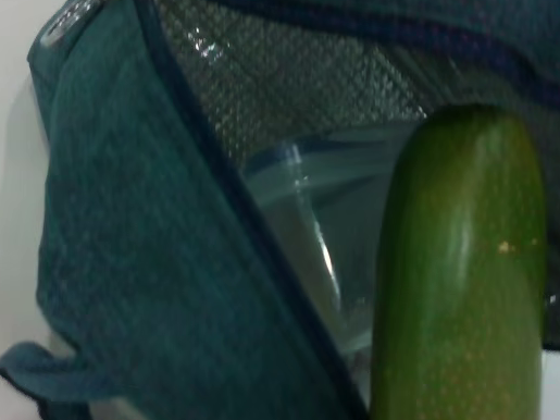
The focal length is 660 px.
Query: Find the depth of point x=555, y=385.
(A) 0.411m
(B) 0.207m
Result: A
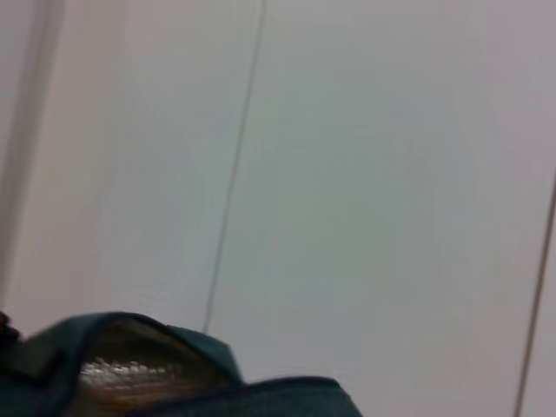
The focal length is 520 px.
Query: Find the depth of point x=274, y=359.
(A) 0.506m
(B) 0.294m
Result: A
